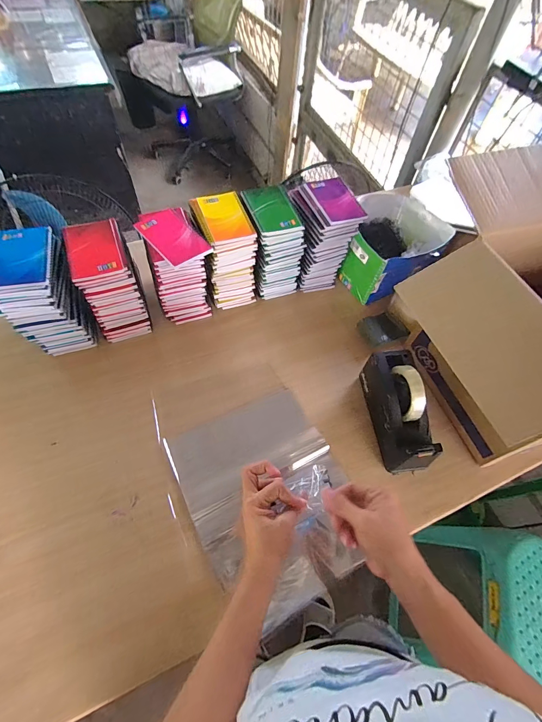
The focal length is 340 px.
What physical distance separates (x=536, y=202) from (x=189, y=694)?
0.81m

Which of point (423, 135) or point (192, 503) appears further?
point (423, 135)

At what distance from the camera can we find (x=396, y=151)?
1.31 meters

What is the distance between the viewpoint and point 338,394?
677 mm

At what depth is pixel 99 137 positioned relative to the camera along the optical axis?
6.021 feet

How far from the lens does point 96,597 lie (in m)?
0.47

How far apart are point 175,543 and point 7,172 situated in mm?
2292

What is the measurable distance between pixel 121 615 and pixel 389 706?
39.5cm

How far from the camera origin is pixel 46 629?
17.77 inches

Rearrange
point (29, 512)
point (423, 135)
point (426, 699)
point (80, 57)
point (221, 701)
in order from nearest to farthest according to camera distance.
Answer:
point (426, 699)
point (221, 701)
point (29, 512)
point (423, 135)
point (80, 57)

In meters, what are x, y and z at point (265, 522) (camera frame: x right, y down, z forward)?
(-0.007, 0.189, 0.397)

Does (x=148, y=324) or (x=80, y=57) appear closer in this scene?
(x=148, y=324)

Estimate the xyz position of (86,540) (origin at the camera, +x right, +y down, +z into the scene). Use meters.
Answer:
(-0.279, 0.273, 0.514)

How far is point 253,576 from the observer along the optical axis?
380 millimetres

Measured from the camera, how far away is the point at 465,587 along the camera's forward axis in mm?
1380

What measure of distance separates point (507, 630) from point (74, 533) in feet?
3.02

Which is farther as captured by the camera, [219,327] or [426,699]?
[219,327]

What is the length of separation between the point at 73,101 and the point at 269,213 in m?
1.77

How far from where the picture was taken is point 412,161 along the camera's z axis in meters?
1.25

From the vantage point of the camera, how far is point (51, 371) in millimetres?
678

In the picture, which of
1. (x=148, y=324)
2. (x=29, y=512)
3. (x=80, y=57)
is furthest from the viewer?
(x=80, y=57)

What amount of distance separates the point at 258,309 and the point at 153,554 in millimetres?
526

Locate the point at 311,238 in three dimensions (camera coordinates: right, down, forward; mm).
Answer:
(83, -250, 693)
